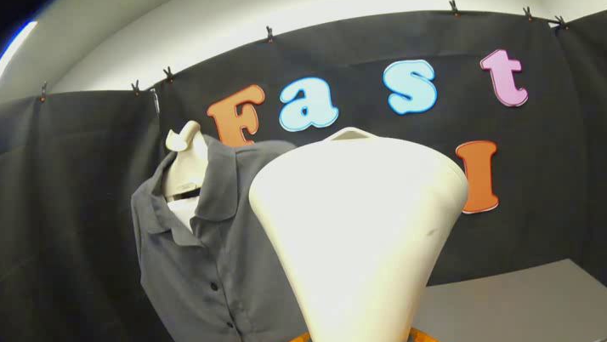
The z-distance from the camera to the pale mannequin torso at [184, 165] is 0.546 m.
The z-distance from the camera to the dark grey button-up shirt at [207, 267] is 0.470 m.
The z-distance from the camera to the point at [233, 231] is 0.451 m.
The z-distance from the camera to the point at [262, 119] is 1.169 m.
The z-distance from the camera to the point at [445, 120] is 0.971 m.
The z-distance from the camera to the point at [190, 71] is 1.239 m.
